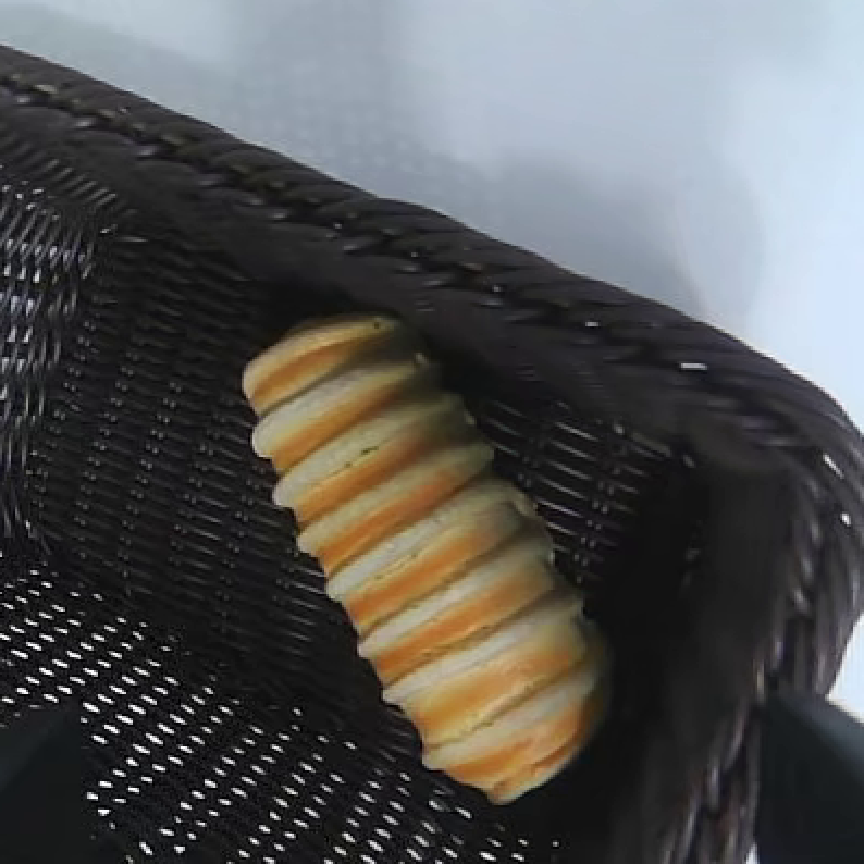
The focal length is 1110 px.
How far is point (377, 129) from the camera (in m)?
0.363
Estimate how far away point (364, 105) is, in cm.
36.4
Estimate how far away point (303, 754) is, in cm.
35.4
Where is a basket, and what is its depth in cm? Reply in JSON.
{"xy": [797, 479], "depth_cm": 21.5}
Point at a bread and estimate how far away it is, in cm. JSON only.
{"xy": [425, 551], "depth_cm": 29.8}
